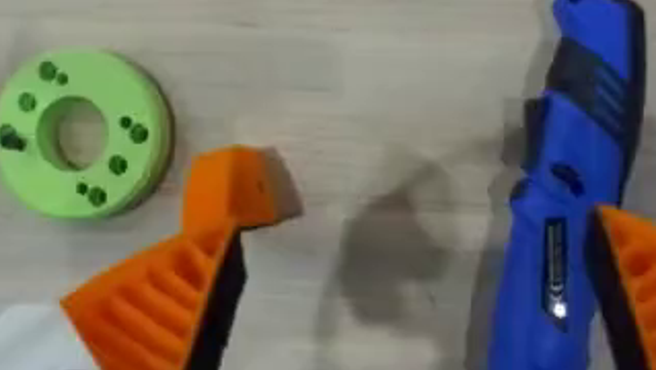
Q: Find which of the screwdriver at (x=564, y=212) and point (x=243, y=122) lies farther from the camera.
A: point (x=243, y=122)
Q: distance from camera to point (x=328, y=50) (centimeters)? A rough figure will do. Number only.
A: 39
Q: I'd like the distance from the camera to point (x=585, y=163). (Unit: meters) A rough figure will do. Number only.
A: 0.33
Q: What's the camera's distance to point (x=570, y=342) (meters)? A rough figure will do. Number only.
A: 0.33
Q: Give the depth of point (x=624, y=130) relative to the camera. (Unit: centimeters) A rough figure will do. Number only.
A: 33
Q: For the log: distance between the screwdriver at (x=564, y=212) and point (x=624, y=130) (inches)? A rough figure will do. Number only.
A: 2
